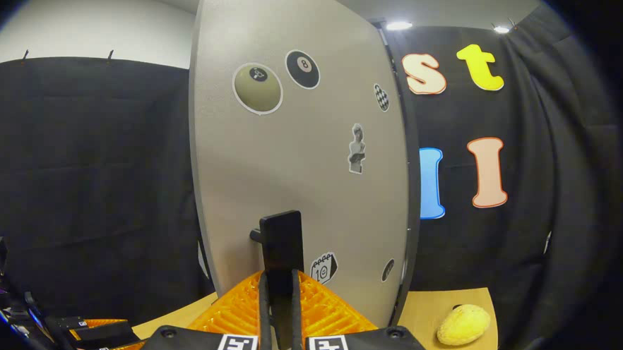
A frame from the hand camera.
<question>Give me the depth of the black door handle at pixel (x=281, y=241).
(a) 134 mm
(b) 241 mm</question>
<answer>(a)</answer>
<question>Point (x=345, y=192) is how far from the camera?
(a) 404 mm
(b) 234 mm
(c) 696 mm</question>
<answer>(b)</answer>
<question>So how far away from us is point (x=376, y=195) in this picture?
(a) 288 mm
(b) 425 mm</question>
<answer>(a)</answer>
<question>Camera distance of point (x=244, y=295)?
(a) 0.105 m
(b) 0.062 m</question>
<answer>(a)</answer>
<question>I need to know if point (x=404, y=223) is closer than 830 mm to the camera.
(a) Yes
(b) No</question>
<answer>(a)</answer>
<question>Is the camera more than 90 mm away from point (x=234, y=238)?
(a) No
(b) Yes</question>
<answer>(b)</answer>
